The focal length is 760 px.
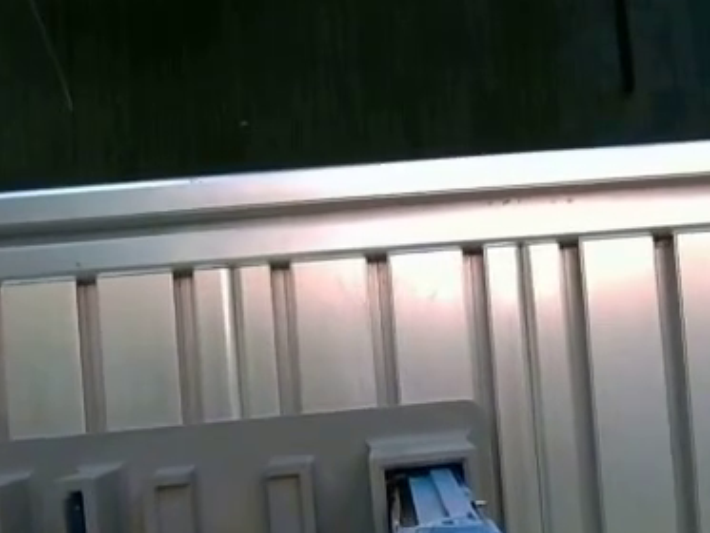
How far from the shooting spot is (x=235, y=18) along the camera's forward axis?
3.858 feet

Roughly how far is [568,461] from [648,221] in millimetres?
105

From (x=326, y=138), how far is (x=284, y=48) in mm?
149

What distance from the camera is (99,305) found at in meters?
0.31

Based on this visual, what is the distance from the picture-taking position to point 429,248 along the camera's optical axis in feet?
1.02

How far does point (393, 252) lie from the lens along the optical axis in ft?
1.02

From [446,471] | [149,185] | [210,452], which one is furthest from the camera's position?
[149,185]

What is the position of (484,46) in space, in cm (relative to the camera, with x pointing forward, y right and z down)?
(115.9, 19.7, -32.9)

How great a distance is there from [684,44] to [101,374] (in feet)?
3.67

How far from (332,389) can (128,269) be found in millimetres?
97

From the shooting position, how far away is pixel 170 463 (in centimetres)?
29.6

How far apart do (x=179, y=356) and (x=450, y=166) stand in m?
0.14

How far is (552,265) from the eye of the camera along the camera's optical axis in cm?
30.9

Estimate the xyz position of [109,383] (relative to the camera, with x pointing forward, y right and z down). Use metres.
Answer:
(0.309, -0.099, 0.048)

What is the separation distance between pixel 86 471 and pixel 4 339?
0.07 meters

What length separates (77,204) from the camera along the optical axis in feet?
1.04

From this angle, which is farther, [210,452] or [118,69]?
[118,69]

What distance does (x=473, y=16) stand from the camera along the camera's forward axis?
116.5 cm

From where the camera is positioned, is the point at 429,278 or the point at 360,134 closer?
the point at 429,278

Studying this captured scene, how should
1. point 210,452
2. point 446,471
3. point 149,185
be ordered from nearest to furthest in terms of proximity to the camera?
point 446,471
point 210,452
point 149,185

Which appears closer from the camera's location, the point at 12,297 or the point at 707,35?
the point at 12,297

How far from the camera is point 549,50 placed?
3.792ft

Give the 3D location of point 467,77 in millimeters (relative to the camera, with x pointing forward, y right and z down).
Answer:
(1153, 170, -282)
